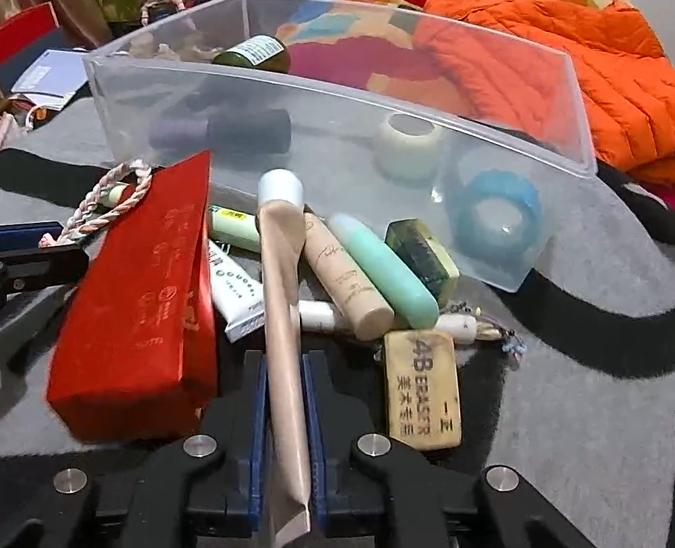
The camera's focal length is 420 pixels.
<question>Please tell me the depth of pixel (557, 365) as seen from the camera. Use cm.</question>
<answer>About 15.9 centimeters from the camera.</answer>
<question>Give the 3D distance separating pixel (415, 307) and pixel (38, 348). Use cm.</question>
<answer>Roughly 15.5 centimeters in a straight line.</answer>
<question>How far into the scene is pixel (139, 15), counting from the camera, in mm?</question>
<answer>1464 millimeters from the camera.</answer>
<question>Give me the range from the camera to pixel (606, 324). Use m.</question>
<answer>About 0.173 meters.</answer>
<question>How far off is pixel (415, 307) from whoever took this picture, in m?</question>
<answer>That's 0.138 meters.</answer>
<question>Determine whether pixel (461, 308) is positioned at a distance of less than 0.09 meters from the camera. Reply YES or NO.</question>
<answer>NO</answer>
